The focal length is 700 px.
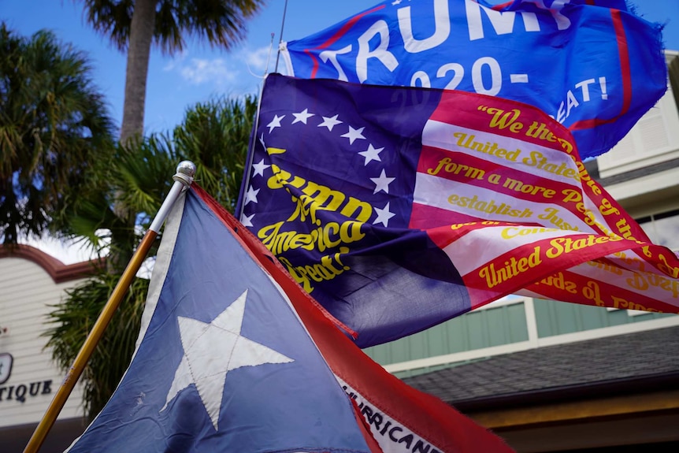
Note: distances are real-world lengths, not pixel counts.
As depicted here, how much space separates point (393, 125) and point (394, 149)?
0.17m

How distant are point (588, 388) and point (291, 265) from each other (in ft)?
12.0

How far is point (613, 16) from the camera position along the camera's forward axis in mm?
5066

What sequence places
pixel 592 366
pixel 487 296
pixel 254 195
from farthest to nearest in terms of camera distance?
pixel 592 366 > pixel 254 195 > pixel 487 296

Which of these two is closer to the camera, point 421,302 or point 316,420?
point 316,420

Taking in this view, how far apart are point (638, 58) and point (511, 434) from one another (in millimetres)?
4518

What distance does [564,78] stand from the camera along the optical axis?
5082 millimetres

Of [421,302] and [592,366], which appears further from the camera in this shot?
[592,366]

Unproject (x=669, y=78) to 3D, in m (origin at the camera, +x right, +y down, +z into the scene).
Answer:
(3.92, -1.76, 8.36)

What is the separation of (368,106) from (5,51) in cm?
966

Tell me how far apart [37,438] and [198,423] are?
0.65m

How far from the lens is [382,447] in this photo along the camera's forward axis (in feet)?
10.6

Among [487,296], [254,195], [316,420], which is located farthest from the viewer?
[254,195]

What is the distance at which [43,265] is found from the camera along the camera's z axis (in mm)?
13328

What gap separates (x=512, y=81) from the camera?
507 centimetres

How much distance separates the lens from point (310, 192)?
479 centimetres

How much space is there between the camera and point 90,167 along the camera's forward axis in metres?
11.3

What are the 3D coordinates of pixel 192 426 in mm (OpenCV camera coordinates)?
(-584, 795, 2797)

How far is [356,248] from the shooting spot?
441 centimetres

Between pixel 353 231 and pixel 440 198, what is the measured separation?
666 mm

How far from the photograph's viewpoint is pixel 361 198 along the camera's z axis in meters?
4.73

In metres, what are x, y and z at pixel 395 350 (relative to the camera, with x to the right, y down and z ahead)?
(0.90, 2.01, 11.47)

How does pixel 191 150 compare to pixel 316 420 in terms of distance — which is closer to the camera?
pixel 316 420
